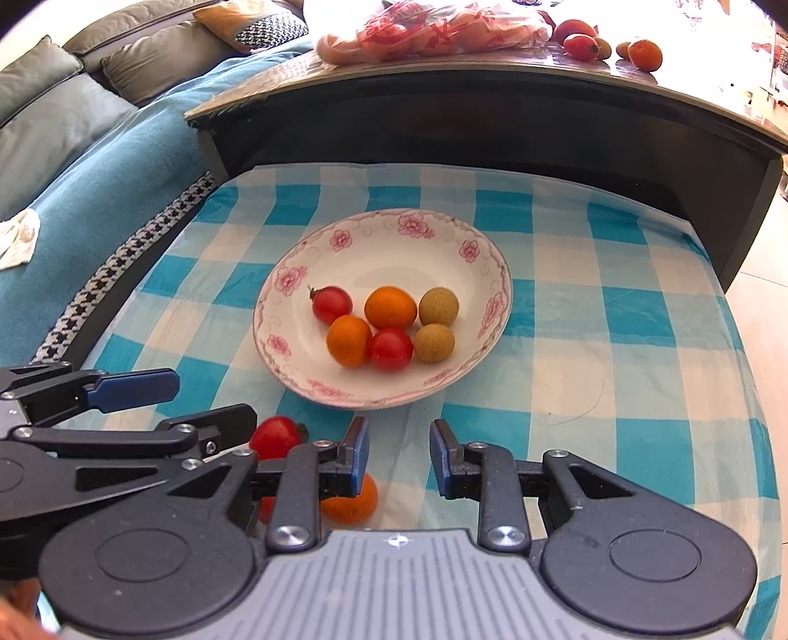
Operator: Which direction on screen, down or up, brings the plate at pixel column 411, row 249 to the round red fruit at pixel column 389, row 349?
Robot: down
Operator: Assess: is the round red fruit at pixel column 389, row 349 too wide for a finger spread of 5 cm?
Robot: no
